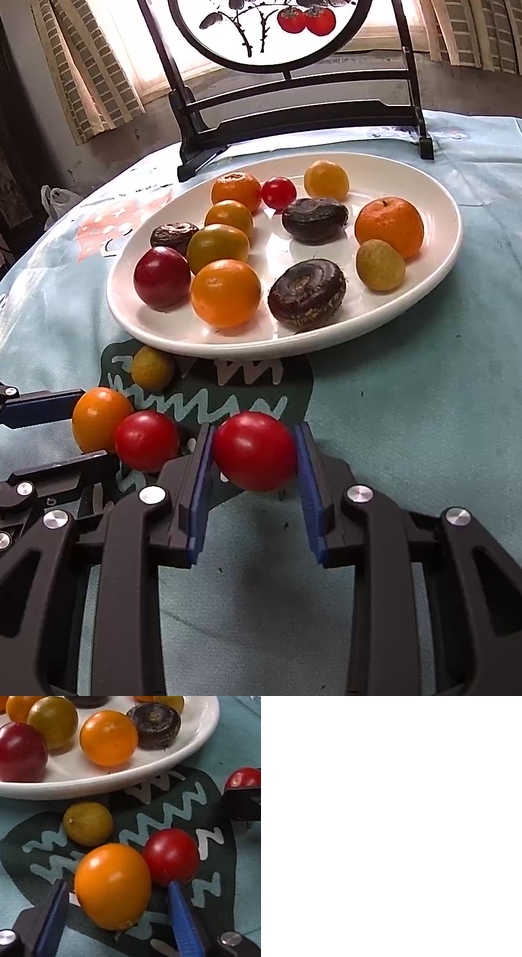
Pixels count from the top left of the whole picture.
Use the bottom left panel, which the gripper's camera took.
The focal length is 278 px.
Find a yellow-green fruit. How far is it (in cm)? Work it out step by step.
Position in the image: (88, 823)
Edges: (62, 824), (113, 824)
Apparent size = 113 - 62 = 51 px
True size ~ 2.8 cm
Distance = focal length * true size / apparent size = 278 * 2.8 / 51 = 15.3 cm
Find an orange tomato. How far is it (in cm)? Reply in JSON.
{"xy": [113, 885], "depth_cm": 11.2}
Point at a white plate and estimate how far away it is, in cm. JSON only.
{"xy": [203, 727], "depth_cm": 18.6}
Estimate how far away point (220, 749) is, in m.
0.22
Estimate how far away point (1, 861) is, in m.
0.14
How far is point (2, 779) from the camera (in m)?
0.16
